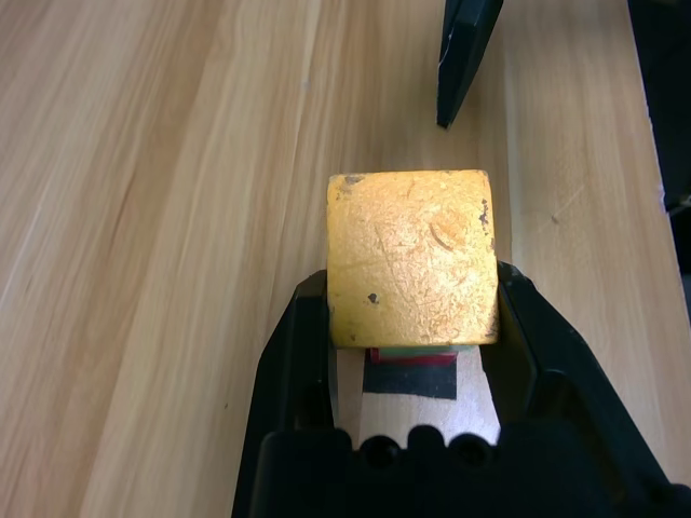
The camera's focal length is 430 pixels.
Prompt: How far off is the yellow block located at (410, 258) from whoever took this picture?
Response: Depth: 10.2 centimetres.

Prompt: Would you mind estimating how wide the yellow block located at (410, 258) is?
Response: 4.0 centimetres or so.

